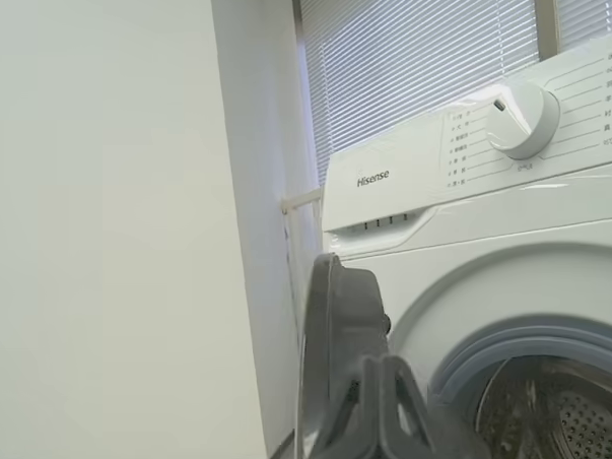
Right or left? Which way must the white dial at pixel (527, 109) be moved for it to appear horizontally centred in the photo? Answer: left
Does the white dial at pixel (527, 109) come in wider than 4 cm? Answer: Yes
